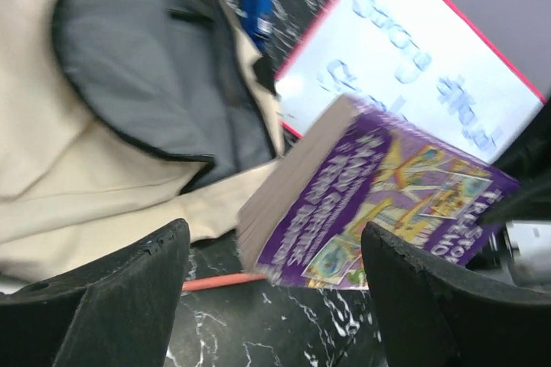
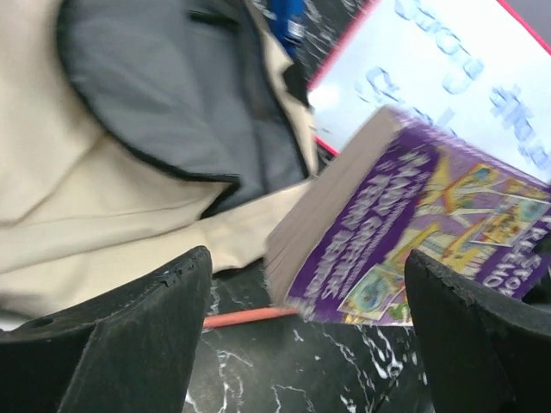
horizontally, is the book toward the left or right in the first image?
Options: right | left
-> right
